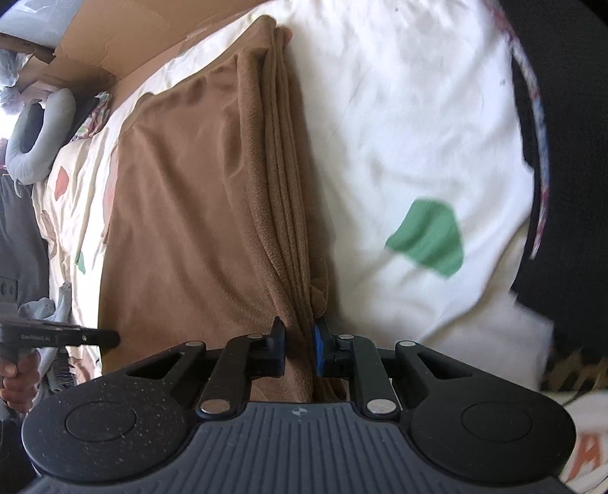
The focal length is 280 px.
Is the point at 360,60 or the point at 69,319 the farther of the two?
the point at 69,319

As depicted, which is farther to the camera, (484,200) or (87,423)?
(484,200)

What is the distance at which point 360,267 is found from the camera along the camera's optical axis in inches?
7.48

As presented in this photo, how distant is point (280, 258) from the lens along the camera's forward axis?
0.518 ft

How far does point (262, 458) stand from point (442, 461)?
38mm

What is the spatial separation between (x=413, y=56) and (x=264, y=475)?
0.26m

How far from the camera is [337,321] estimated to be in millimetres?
193

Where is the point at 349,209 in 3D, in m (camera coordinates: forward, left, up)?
(0.198, -0.033, 0.034)

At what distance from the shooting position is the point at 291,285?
0.16m

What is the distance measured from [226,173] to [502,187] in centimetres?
18.7

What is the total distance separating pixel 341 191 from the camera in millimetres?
202

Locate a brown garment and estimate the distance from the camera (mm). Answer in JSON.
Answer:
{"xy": [198, 198], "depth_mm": 216}

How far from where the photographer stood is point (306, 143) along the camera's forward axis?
21.6cm

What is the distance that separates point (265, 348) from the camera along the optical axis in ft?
0.35

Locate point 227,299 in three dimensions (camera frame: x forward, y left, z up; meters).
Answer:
(0.189, 0.050, -0.027)

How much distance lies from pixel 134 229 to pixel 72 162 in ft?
1.56

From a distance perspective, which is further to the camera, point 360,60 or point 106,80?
point 106,80

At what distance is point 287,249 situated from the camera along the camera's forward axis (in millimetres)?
160
